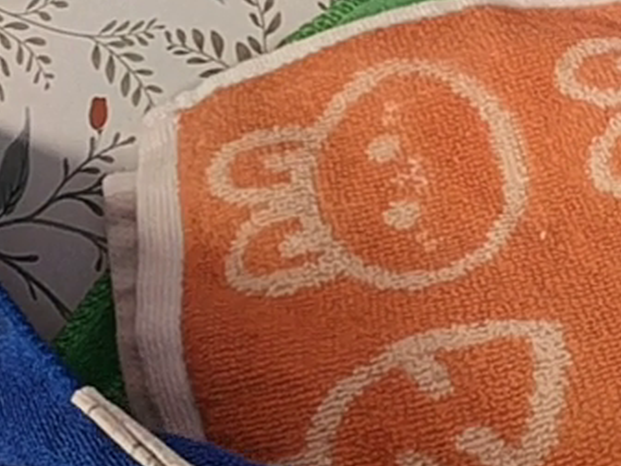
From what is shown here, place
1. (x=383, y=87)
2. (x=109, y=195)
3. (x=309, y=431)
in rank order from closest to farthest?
(x=309, y=431) → (x=383, y=87) → (x=109, y=195)

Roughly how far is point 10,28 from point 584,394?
18.8cm

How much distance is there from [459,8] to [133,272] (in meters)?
0.098

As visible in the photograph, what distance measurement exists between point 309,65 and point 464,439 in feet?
0.282

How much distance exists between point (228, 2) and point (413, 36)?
2.42 inches

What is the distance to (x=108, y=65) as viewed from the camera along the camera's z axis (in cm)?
17.1

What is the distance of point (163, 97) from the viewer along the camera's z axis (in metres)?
0.166

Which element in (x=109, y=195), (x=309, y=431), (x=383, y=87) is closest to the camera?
(x=309, y=431)

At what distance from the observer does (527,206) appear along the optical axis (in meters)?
0.120

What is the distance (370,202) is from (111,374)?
76mm

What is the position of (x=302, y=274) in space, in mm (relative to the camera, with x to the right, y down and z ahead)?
(-2, 8, 126)

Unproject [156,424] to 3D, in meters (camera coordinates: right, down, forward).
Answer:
(-0.032, 0.041, 0.128)

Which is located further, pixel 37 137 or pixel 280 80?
pixel 37 137

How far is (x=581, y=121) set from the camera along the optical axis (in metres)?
0.119

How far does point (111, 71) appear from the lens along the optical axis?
0.170 metres

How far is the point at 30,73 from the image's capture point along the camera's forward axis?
175mm

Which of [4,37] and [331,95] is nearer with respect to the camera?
[331,95]

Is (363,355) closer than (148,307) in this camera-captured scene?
Yes

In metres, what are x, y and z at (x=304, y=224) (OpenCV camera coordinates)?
(-0.001, -0.002, 0.128)

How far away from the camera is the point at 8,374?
138 mm

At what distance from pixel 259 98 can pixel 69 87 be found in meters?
0.068

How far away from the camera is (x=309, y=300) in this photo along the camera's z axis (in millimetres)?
123

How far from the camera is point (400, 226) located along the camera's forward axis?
0.125m
